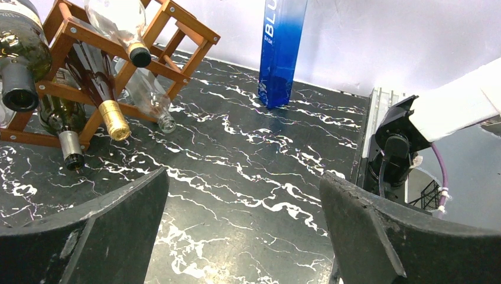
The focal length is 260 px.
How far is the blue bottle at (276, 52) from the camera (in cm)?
54.9
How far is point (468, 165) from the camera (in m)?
0.508
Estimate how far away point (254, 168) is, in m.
0.491
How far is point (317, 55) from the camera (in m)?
0.673
